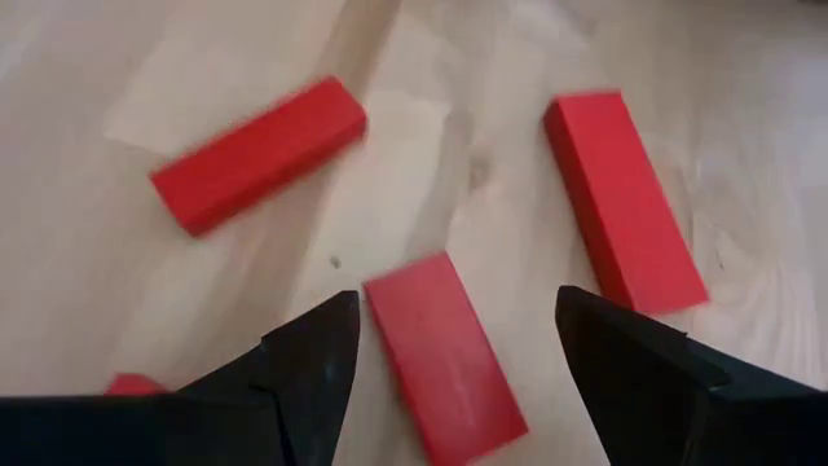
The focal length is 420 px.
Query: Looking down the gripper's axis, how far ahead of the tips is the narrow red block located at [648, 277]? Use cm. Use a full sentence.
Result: Along the tool axis, the narrow red block located at [648, 277] sits beyond the tool tip by 2.5 centimeters.
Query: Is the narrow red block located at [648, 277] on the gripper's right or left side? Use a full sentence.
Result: With the gripper as reference, the narrow red block located at [648, 277] sits to the right.
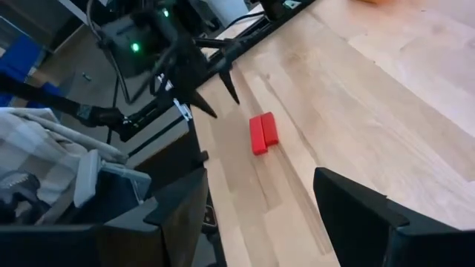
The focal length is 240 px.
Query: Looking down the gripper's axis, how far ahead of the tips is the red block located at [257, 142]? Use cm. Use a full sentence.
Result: Along the tool axis, the red block located at [257, 142] sits beyond the tool tip by 36.4 centimeters.
